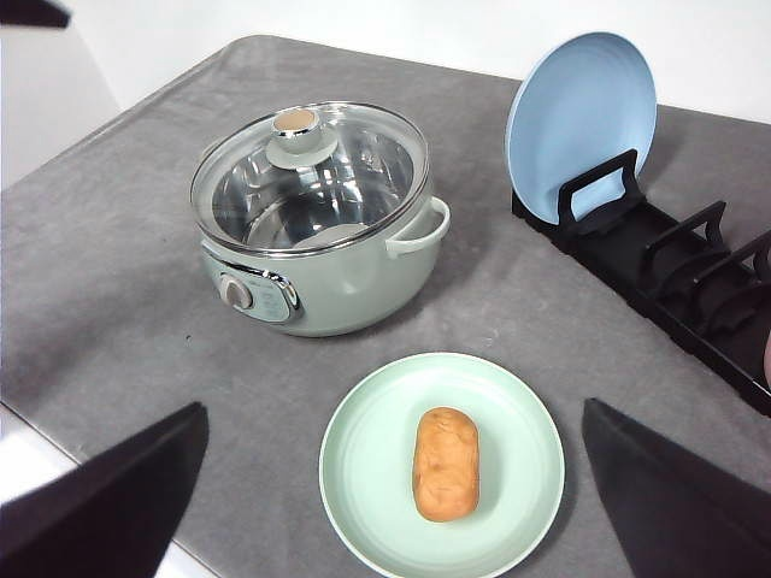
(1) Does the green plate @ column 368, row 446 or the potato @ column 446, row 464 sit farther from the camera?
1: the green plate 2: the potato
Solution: 1
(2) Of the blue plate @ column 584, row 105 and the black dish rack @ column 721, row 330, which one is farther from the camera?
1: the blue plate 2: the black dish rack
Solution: 1
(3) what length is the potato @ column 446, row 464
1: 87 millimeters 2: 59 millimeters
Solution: 1
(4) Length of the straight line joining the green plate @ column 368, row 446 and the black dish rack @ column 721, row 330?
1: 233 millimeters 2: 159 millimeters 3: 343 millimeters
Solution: 3
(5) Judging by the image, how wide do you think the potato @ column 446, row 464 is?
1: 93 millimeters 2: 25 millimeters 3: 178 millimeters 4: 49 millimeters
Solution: 4
